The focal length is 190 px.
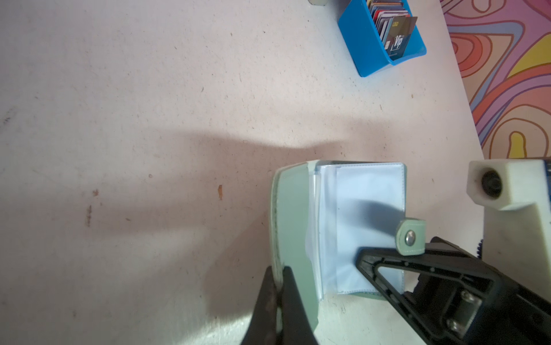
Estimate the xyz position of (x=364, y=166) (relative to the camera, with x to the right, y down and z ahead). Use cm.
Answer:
(6.5, -0.2, 14.4)

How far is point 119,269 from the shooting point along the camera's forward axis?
0.102 metres

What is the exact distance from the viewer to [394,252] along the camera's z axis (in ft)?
0.474

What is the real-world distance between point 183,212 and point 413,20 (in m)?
0.349

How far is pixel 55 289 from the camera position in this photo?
9.0cm

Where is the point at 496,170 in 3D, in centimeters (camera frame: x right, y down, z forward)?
(15.0, 0.0, 13.1)

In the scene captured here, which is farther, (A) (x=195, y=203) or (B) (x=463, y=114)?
(B) (x=463, y=114)

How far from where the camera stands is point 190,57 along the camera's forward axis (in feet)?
0.461

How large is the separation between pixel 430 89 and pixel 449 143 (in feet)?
0.343

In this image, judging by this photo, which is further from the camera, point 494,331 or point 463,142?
point 463,142

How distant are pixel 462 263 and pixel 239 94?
198 mm

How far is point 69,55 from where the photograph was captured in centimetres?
10.6

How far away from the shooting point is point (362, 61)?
24.0 centimetres

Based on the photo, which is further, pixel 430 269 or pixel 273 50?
pixel 273 50

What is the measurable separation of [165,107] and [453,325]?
23.4 cm

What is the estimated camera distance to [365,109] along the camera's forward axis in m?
0.245

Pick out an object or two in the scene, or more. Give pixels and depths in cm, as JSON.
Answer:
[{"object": "blue plastic tray", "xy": [357, 44], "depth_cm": 23.5}]

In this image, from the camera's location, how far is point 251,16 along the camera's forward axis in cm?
17.6
